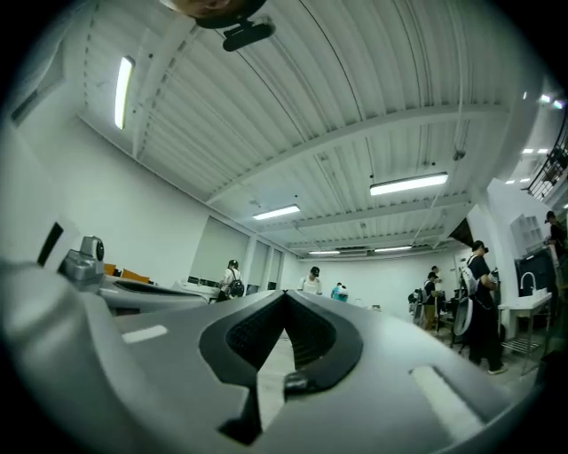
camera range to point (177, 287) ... 214 centimeters
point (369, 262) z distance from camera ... 404 centimeters
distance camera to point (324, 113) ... 117 centimeters
